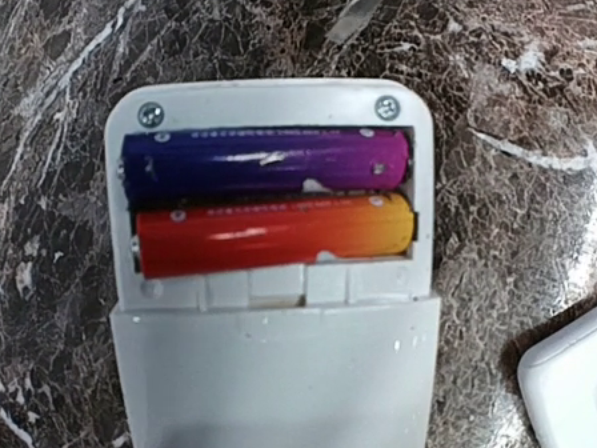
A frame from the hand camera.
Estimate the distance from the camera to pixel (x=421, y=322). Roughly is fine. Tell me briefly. Approximately 71 millimeters.
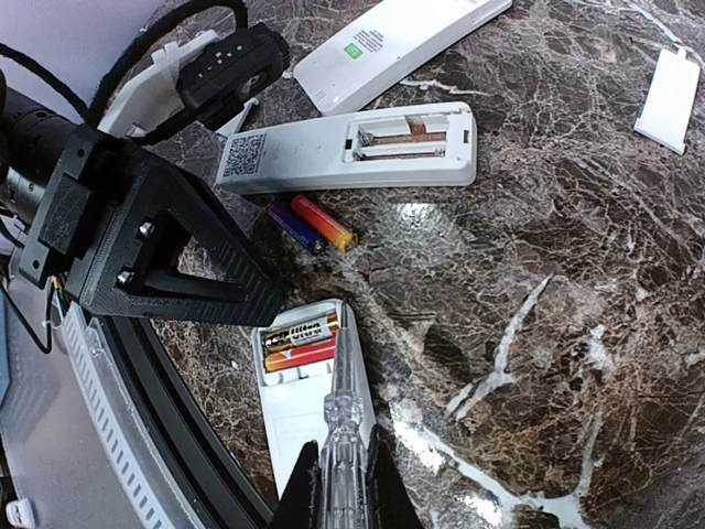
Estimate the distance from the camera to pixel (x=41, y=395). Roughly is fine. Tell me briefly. Approximately 338 millimeters.
